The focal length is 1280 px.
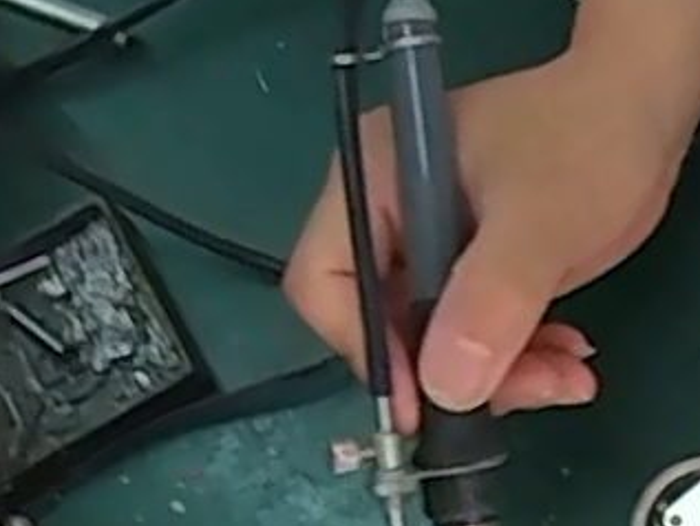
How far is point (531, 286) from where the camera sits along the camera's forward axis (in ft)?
0.93

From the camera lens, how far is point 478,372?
283 millimetres

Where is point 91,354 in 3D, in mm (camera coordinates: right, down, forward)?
(-78, 29, 407)

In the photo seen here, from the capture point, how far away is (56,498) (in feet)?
1.31

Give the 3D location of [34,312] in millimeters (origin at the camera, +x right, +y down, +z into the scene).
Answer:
(-97, 16, 416)

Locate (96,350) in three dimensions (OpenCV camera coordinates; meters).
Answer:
(-0.077, 0.027, 0.408)

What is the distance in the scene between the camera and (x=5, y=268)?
421mm

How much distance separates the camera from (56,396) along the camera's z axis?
406 millimetres

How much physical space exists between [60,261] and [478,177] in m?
0.17

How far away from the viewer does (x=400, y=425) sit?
294 millimetres

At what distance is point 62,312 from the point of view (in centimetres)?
41.5

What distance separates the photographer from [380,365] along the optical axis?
0.959 feet

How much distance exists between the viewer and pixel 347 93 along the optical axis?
301 mm
